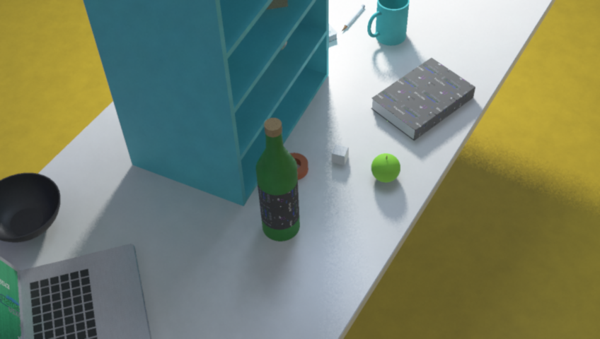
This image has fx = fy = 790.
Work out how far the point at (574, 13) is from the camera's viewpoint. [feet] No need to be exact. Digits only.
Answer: 10
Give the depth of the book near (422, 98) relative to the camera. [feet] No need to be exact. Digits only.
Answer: 6
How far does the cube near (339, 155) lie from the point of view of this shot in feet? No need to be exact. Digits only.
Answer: 5
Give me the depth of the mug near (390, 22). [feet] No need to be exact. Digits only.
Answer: 6
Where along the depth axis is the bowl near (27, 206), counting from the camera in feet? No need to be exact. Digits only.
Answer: 5
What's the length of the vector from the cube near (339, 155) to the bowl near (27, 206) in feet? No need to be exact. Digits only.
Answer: 2
